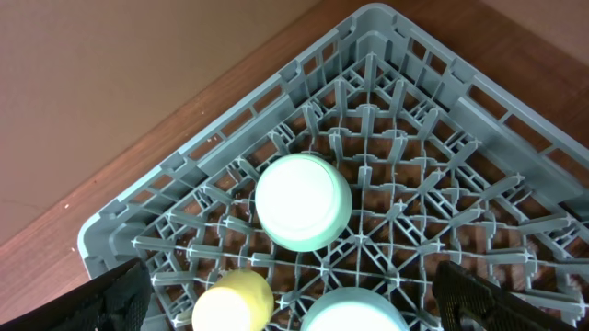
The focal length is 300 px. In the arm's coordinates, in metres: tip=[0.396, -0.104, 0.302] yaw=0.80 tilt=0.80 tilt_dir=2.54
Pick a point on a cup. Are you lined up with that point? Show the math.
Cup: at (304, 194)
Going straight down, the gripper lands at: (334, 274)
Error right in the picture ≈ -0.026 m
Error up in the picture ≈ 0.084 m
Picture right, in the arm's axes = (cos(yaw), sin(yaw)) = (cos(0.80), sin(0.80)) = (0.697, 0.717)
Picture up, in the arm's axes = (-sin(yaw), cos(yaw)) = (-0.717, 0.697)
Move = error right × picture right + error up × picture up = -0.026 × (0.697, 0.717) + 0.084 × (-0.717, 0.697) = (-0.078, 0.040) m
New position = tip + move = (0.396, -0.104) + (-0.078, 0.040) = (0.318, -0.064) m
Distance to move = √((-0.078)² + 0.040²) = 0.088 m
Lined up (within 0.02 m)? 0.088 ≥ 0.02, so no
